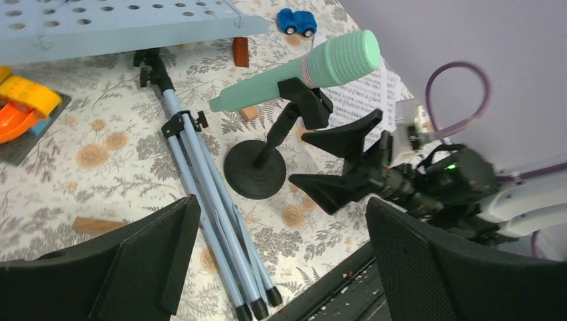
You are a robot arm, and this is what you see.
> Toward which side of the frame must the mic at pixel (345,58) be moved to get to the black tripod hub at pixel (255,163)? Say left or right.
left
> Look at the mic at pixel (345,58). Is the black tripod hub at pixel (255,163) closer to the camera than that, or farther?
farther
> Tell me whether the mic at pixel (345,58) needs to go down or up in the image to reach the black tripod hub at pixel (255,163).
down
